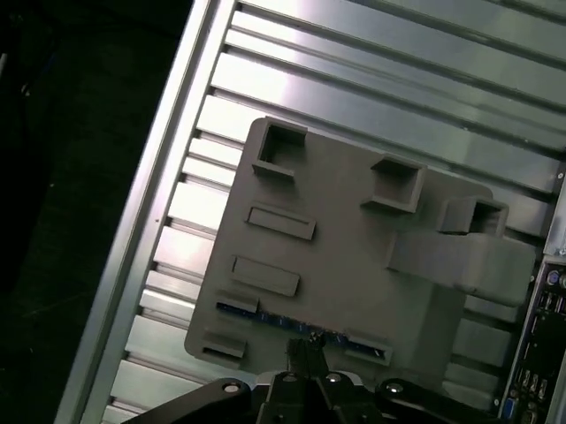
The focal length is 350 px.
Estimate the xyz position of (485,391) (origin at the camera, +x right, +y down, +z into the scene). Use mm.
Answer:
(175, 152, 299)

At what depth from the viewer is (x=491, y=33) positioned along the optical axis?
0.308 meters

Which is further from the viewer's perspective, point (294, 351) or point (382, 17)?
point (382, 17)

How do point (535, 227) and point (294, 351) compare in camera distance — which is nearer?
point (294, 351)

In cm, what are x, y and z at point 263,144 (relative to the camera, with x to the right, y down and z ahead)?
(-1.5, -5.3, 26.0)

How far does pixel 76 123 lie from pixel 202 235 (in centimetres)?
101.5

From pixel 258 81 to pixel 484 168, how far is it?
211 millimetres

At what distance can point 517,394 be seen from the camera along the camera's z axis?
272 millimetres

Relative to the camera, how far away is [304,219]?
281 mm

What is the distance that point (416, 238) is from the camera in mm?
245

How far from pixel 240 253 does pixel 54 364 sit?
3.552 feet

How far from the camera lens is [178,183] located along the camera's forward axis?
299 mm

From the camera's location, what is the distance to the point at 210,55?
0.302 metres

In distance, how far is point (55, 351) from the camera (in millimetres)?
1045

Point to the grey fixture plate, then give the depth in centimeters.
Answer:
(354, 238), 29.3 centimeters

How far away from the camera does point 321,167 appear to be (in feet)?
0.967

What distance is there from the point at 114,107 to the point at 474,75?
1054 millimetres

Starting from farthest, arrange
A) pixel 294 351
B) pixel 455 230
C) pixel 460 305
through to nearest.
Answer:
pixel 460 305
pixel 455 230
pixel 294 351
